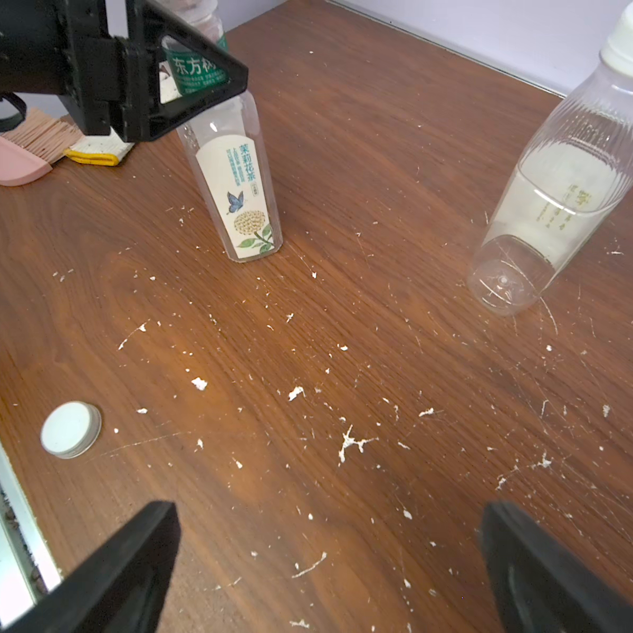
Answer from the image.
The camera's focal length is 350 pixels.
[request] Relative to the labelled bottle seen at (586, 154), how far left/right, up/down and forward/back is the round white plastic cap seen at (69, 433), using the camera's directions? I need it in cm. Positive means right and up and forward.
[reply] -35.1, -17.3, +8.4
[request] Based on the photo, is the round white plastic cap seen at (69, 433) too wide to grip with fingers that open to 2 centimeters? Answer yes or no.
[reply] Yes.
